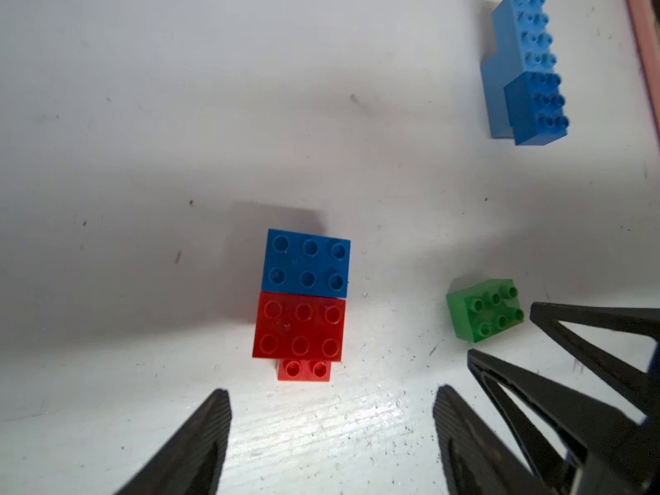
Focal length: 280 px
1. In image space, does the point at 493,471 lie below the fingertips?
yes
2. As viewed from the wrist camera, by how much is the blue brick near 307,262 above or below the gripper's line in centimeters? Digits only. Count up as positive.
+0.9
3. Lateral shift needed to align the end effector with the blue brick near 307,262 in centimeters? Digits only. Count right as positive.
-1.2
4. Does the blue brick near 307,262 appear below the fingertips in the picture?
no
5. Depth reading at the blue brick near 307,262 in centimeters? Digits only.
15.5
